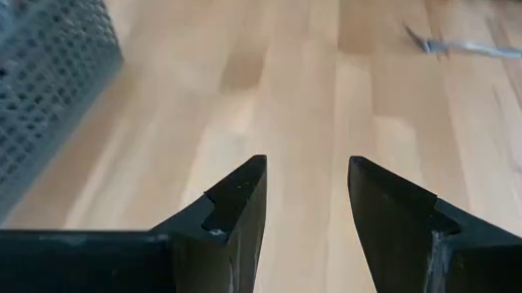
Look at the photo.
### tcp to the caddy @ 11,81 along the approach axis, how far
6.0 in

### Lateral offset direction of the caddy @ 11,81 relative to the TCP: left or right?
left

